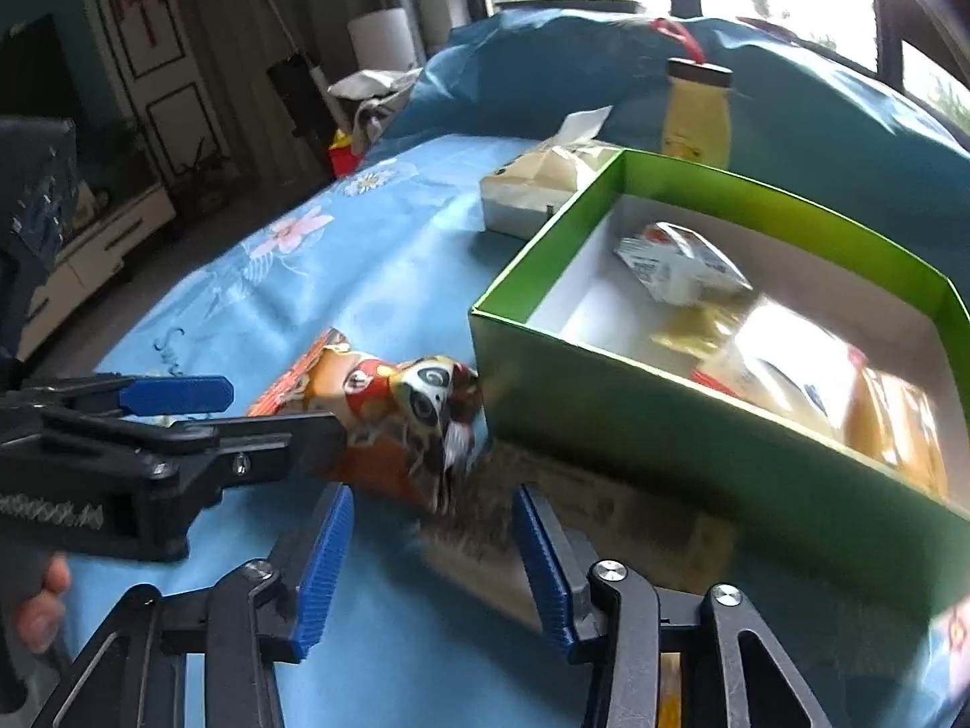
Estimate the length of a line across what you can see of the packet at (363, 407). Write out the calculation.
True size ≈ 8.7 cm
Edges: (278, 378), (473, 446)
Apparent size = √((473 - 278)² + (446 - 378)²) = 207 px
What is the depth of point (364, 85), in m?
0.60
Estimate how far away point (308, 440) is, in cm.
12.0
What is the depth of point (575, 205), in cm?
17.7
